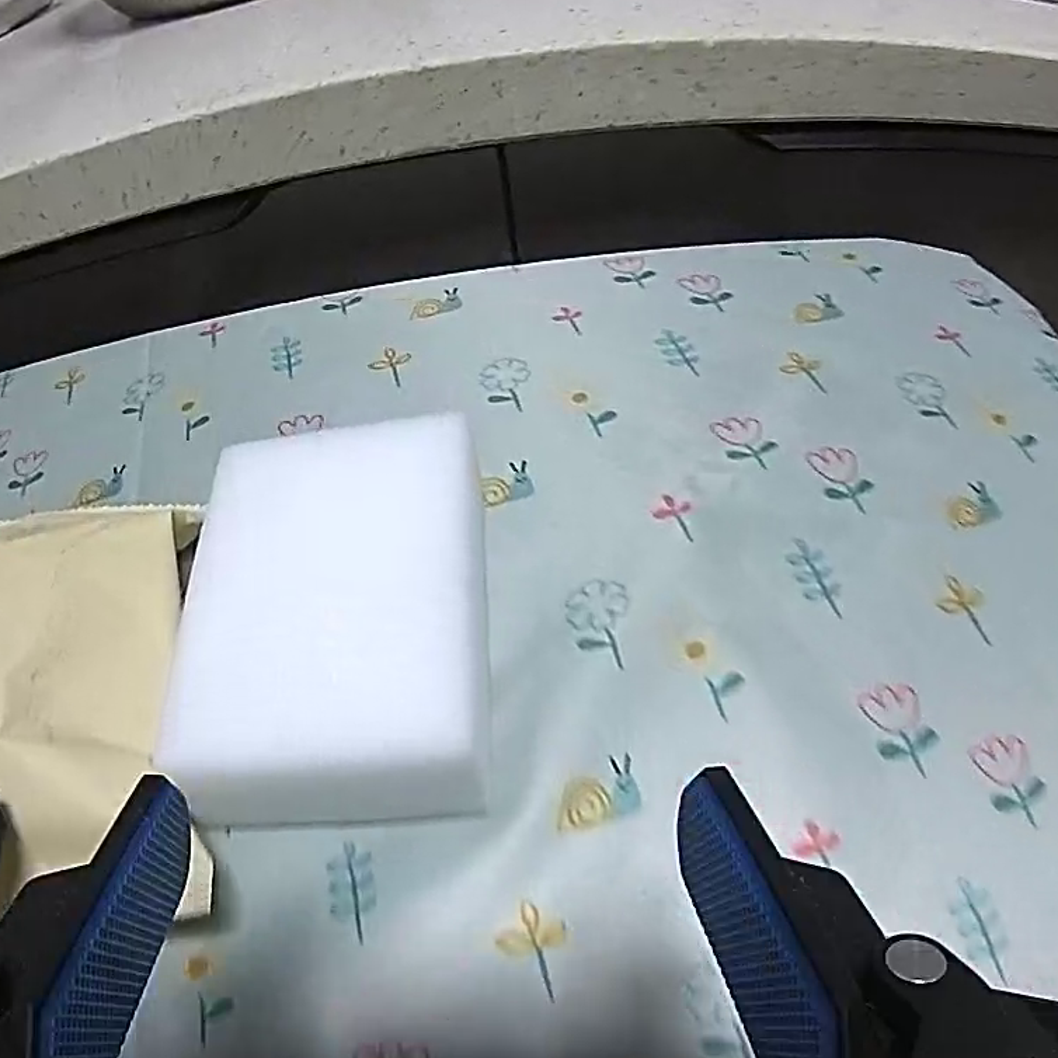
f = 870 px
the white foam block distance from lens:
18 cm
breadth of the white foam block:
7 cm
